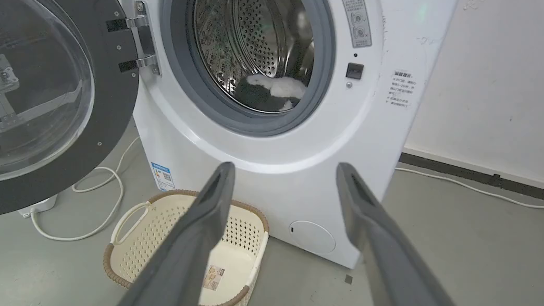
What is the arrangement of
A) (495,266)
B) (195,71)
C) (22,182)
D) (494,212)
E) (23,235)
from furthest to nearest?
(494,212), (23,235), (495,266), (195,71), (22,182)

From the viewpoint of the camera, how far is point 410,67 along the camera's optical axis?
32.1 cm

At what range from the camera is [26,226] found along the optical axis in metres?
0.721

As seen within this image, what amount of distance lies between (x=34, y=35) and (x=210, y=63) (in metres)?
0.318

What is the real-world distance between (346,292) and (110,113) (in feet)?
2.091

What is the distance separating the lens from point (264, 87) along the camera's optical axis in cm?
64.2

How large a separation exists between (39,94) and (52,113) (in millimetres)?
34

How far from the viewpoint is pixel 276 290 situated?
0.591 metres

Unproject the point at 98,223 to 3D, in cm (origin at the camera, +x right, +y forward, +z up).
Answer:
(-50.0, 73.3, -20.3)

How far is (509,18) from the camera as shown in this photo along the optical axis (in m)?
0.630

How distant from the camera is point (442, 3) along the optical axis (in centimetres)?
27.6

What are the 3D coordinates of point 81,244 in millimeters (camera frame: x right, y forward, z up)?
(-513, 678, -245)

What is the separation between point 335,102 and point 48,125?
1.533 ft

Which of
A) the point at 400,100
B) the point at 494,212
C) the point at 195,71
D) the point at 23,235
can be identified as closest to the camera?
the point at 400,100

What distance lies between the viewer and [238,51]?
2.404 feet

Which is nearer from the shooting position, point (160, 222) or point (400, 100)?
point (400, 100)

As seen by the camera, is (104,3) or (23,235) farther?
(23,235)

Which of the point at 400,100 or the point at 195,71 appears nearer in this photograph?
the point at 400,100

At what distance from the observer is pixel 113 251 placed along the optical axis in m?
0.501

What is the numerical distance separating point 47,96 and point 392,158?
55.5 cm

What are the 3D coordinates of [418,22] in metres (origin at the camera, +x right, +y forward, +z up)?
(0.173, 0.294, 0.154)

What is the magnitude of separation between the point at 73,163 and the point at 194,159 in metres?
0.239

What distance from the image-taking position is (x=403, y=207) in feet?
2.600
